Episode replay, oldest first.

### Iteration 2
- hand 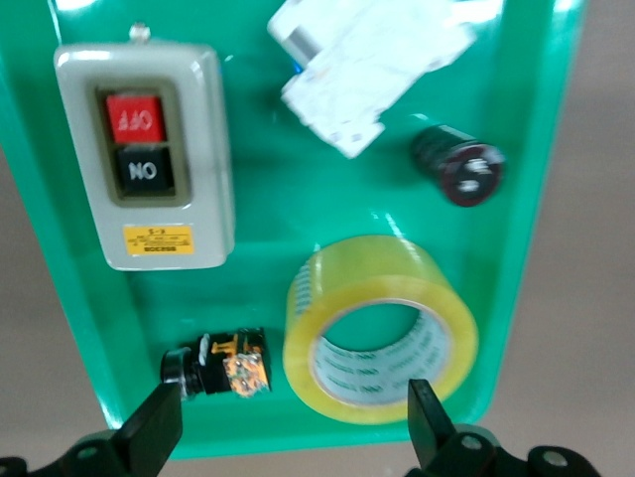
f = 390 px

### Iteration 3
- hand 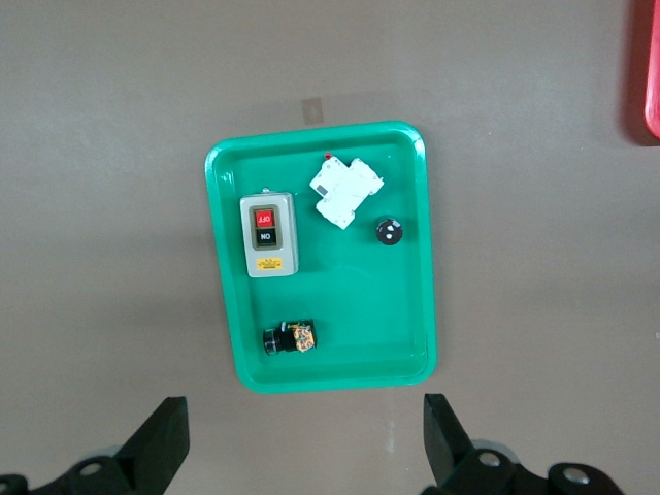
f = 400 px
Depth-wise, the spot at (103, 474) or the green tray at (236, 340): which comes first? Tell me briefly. The spot at (103, 474) is closer.
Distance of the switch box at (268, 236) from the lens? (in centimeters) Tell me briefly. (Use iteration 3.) Its depth is about 46.8 centimeters.
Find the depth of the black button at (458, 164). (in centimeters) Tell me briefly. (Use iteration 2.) 17.2 centimeters or so.
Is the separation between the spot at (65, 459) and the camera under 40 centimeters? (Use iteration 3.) no
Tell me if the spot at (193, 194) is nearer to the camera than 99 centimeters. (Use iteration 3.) yes
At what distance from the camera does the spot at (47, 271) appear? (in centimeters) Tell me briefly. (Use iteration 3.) That's 55.2 centimeters.
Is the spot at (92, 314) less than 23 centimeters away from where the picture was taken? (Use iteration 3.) no
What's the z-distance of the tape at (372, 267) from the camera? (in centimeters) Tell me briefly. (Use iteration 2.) Close to 20.7 centimeters.
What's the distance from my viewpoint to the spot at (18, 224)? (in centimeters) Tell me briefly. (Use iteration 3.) Around 54.1 centimeters.
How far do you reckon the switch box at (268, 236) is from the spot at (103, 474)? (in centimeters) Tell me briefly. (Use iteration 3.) Somewhere around 37.5 centimeters.
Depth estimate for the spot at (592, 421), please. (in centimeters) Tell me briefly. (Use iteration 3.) 54.5 centimeters from the camera.
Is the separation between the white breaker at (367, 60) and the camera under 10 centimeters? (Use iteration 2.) no
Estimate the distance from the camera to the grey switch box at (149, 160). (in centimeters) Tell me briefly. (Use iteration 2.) Somewhere near 15.9 centimeters.
